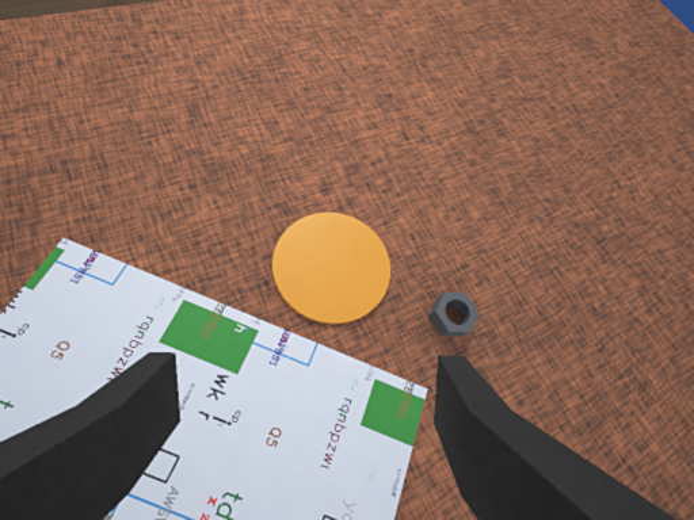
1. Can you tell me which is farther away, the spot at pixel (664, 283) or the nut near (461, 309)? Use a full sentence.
For the spot at pixel (664, 283) versus the nut near (461, 309), the deeper object is the spot at pixel (664, 283).
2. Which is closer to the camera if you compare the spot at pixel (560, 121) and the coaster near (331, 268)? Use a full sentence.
Comparing the spot at pixel (560, 121) with the coaster near (331, 268), the nearer to the camera is the coaster near (331, 268).
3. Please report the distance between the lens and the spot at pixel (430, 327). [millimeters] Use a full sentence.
In this image, the depth of the spot at pixel (430, 327) is roughly 305 mm.
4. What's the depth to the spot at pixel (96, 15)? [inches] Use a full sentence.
In camera coordinates, the spot at pixel (96, 15) has a depth of 14.4 in.
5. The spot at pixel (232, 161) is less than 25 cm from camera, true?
no
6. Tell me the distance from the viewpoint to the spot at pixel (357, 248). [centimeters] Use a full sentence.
The camera is separated from the spot at pixel (357, 248) by 31.6 cm.
